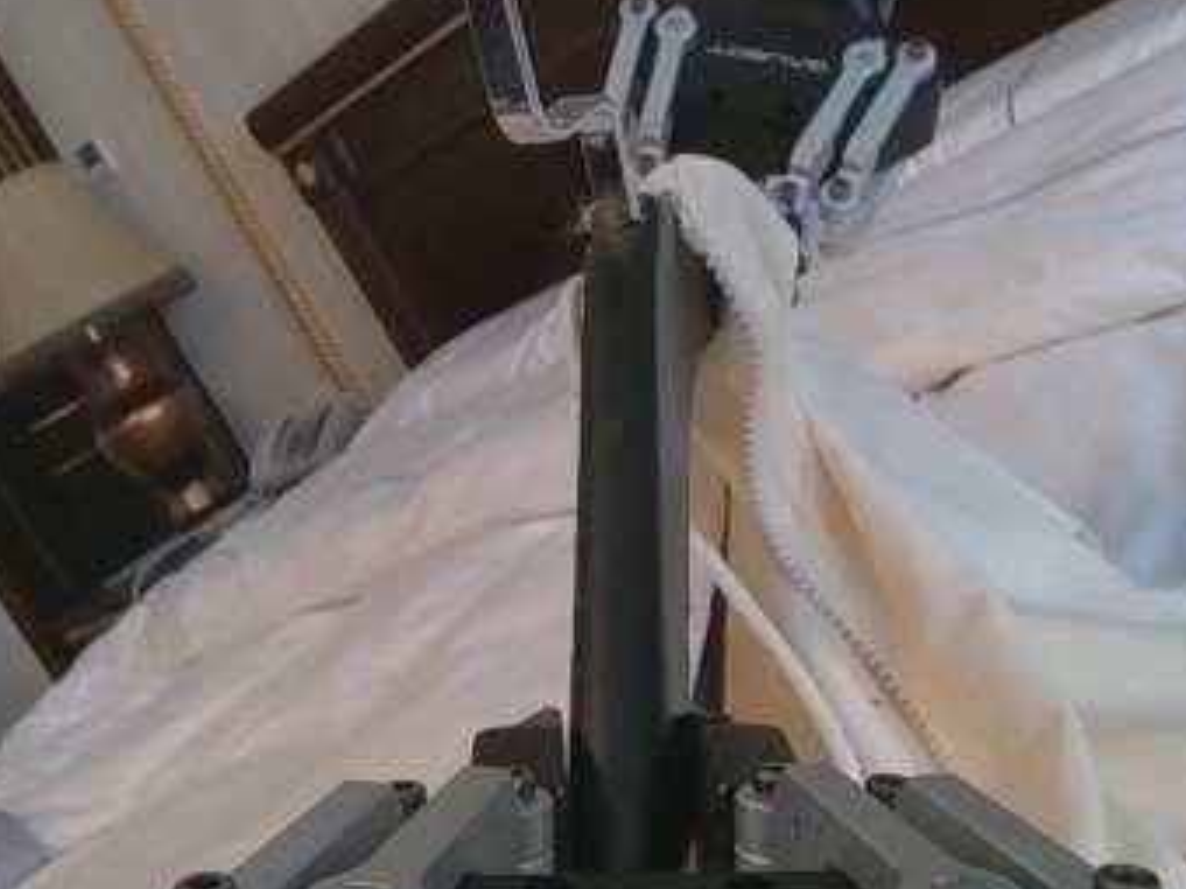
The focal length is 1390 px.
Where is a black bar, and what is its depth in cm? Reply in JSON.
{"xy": [645, 281], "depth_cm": 27.1}
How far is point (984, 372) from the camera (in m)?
0.790
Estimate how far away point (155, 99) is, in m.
2.599
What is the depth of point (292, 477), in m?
2.401
